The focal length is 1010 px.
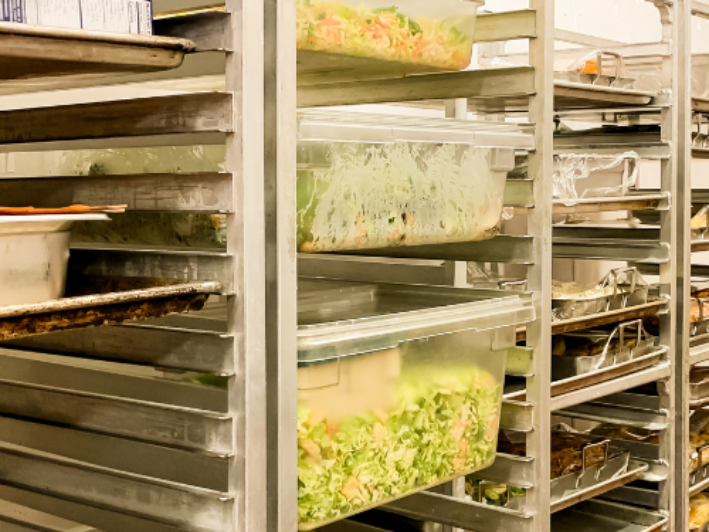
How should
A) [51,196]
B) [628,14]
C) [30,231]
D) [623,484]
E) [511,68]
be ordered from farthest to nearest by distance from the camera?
[628,14]
[623,484]
[511,68]
[51,196]
[30,231]

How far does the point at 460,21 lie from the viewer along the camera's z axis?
1847 mm

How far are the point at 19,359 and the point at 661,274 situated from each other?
4.92 ft

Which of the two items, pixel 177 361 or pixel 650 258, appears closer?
pixel 177 361

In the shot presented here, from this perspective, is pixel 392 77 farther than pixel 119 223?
Yes

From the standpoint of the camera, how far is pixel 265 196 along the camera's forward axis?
1457 millimetres

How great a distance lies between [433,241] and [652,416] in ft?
3.33

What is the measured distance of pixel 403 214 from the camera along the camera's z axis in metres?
1.74

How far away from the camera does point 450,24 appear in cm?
182

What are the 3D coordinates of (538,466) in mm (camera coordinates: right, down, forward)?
(363, 396, 1984)

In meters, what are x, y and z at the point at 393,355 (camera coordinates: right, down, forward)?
(0.07, 0.15, 1.68)

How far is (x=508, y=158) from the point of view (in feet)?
6.21

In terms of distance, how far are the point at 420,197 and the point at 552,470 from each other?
33.1 inches

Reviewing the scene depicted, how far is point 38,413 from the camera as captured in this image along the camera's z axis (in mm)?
1607

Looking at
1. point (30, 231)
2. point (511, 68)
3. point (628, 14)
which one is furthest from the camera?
point (628, 14)

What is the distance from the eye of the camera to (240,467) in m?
1.42

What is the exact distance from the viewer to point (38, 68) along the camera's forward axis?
1.44m

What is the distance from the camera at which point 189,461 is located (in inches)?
63.1

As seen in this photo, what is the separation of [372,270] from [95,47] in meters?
1.17

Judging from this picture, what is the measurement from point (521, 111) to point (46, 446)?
1.41 m

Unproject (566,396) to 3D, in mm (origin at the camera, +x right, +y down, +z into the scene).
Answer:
(449, 277, 2119)

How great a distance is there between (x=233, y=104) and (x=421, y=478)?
2.51 feet

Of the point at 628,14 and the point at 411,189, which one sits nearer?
the point at 411,189
